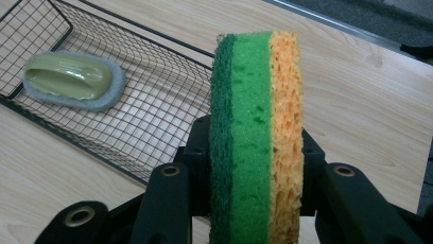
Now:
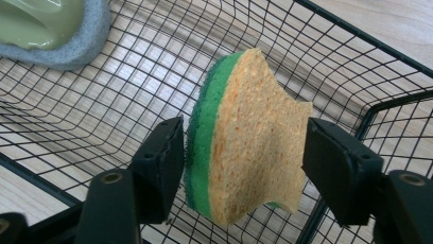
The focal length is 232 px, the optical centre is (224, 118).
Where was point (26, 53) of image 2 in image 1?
[79, 102]
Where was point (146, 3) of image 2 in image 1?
[146, 72]
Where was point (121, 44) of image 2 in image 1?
[131, 95]
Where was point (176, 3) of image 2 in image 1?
[163, 72]
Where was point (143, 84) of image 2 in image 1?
[143, 117]
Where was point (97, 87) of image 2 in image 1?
[116, 120]
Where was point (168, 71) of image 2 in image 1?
[158, 109]
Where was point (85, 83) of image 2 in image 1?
[109, 118]
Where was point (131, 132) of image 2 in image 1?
[135, 145]
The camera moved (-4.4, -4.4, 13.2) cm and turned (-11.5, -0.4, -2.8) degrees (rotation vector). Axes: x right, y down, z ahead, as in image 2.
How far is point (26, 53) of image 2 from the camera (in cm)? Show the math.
Same point in image 1: (79, 102)
Lens distortion: small
Without the rotation = (79, 102) rotated by (11.5, 0.4, 2.8) degrees = (78, 47)
Parallax in x = 78 − 26 = 52 px
Pixels from centre = 78 − 224 = -146 px
Depth = (focal length × move right − pixels from centre × move ahead) / parallax = (232 × (-4.4) − (-146) × 13.2) / 52 = (-1020.8 − (-1927.2)) / 52 = 906.4 / 52 = 17.4 cm
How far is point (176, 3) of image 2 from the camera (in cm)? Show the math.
Same point in image 1: (163, 72)
Lens distortion: small
Without the rotation = (163, 72) rotated by (11.5, 0.4, 2.8) degrees = (164, 18)
Parallax in y = 18 − 3 = 15 px
Pixels from centre = 18 − 118 = -100 px
Depth = (focal length × move down − pixels from centre × move ahead) / parallax = (232 × (-4.4) − (-100) × 13.2) / 15 = (-1020.8 − (-1320)) / 15 = 299.2 / 15 = 19.9 cm
